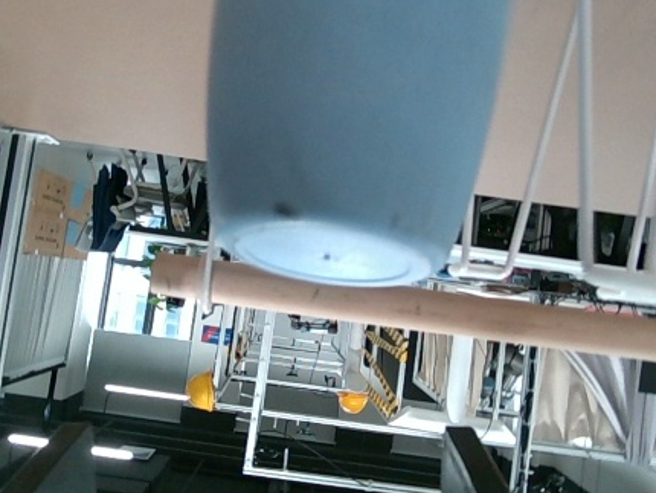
- the wooden rod @ 644,338 fingertip range (centimeters): 12
- TCP vertical move in camera frame for the light-blue cup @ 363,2: up
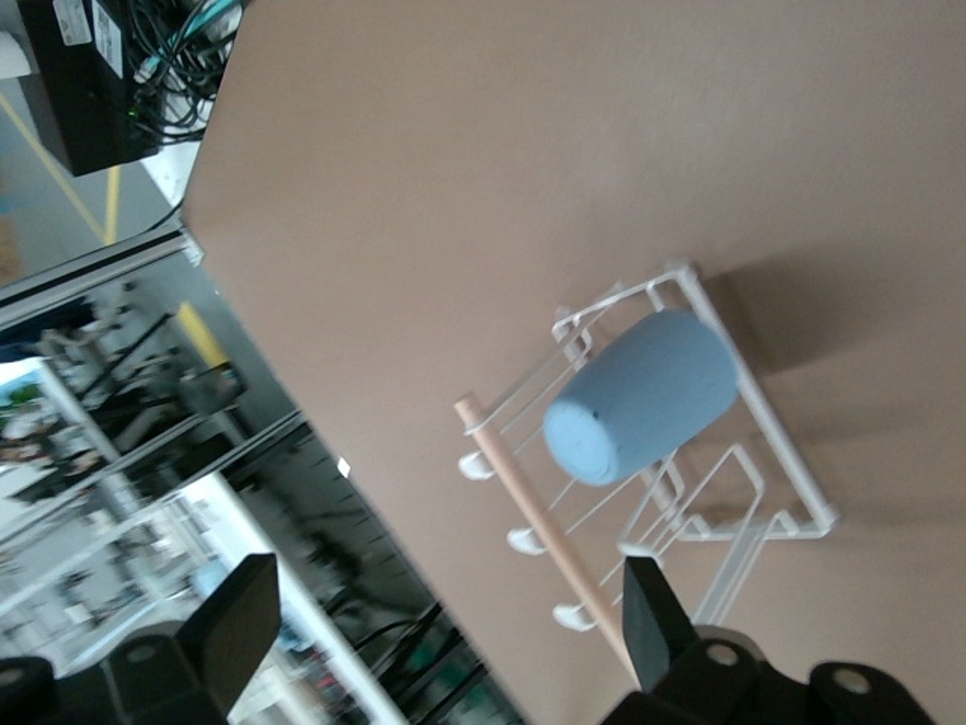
- the light-blue cup @ 661,381 fingertip range (centimeters): 19
